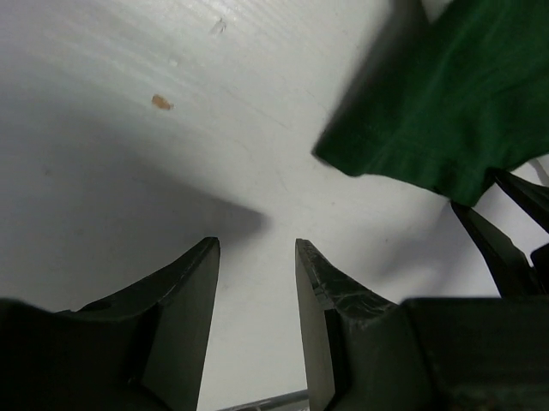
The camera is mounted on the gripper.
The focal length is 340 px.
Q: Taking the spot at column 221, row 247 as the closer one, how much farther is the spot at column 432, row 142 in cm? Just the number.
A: 2.6
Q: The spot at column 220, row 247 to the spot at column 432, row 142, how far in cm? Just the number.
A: 12.9
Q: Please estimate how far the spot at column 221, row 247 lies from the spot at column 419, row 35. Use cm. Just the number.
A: 12.7
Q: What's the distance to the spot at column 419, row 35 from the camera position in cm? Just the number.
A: 14.2
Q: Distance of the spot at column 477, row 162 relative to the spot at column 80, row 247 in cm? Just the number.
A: 22.6
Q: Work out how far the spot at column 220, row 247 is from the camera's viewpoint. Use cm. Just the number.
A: 15.5
